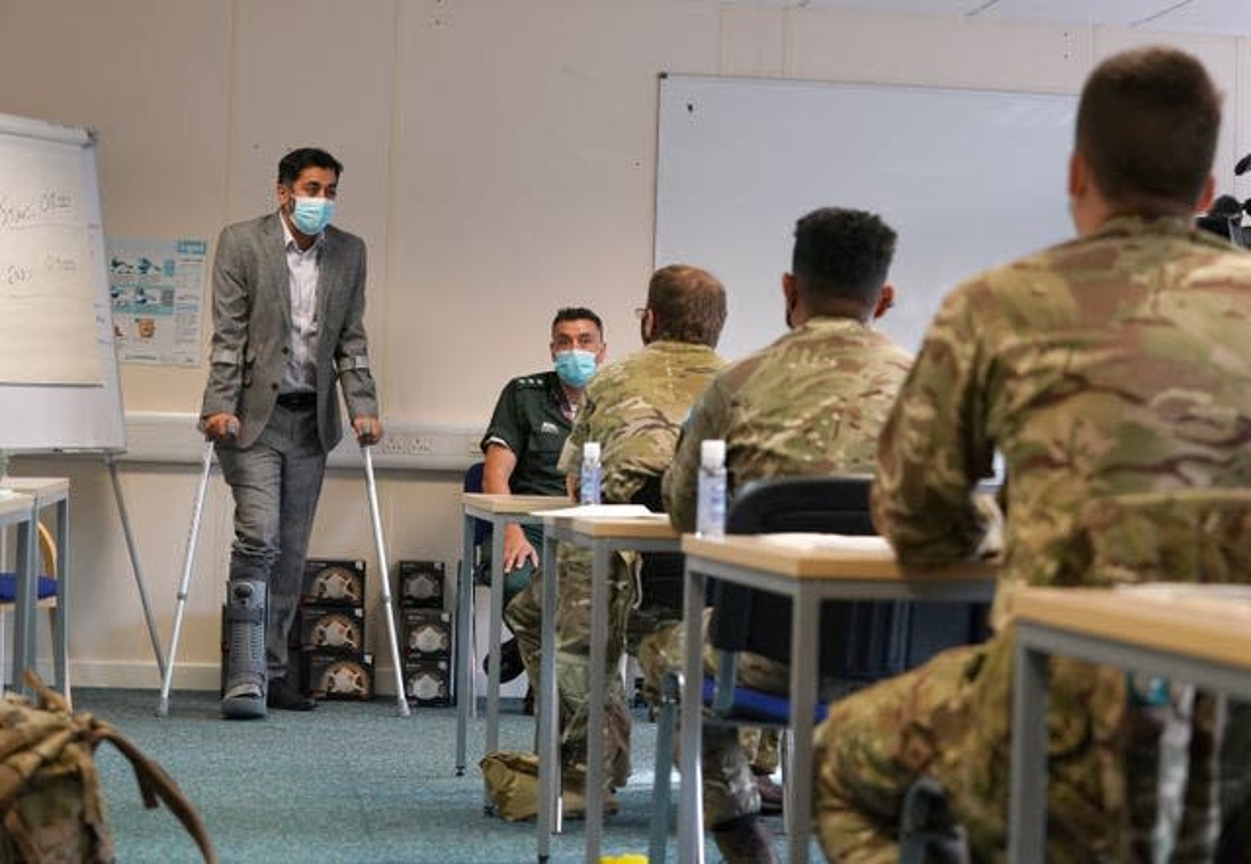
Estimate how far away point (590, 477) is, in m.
4.129
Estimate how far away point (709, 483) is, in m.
2.990
